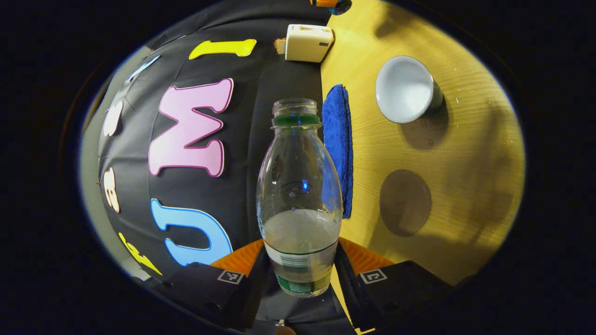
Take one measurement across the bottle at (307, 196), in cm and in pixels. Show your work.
True size ≈ 5.3 cm
Endpoints: (257, 201), (340, 194)
Size in the image = √((340 - 257)² + (201 - 194)²) = 83 px
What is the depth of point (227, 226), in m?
0.38
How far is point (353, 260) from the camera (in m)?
0.09
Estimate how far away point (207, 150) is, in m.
0.35
